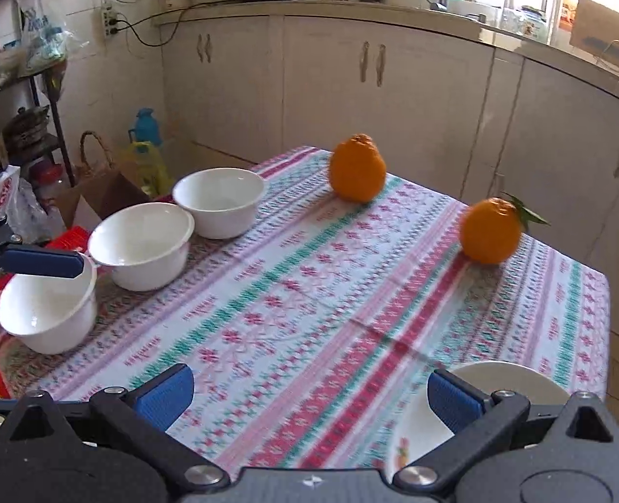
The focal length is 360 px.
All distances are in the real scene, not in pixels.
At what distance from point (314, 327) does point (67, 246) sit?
59.1 cm

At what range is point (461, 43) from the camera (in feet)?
2.76

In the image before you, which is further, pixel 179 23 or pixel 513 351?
pixel 179 23

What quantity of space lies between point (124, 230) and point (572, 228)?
1112 millimetres

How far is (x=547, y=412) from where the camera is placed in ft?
0.25

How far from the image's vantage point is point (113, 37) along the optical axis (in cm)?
134.9

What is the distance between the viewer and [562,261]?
431mm

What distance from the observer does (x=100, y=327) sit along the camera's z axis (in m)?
0.31

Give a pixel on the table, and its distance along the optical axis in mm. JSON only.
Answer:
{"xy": [373, 293], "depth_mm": 364}

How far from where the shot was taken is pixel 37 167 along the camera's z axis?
1.24 m

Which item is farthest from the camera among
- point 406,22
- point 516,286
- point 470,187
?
point 470,187

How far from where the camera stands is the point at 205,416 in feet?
0.82

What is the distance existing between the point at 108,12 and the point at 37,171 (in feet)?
2.64

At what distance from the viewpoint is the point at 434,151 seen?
3.539 feet

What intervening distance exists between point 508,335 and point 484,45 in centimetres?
86.0

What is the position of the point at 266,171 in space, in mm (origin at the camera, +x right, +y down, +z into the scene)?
(-68, -126, 561)

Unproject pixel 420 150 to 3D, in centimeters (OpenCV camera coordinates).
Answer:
(35.6, -33.2, 110.6)

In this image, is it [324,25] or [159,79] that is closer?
[324,25]
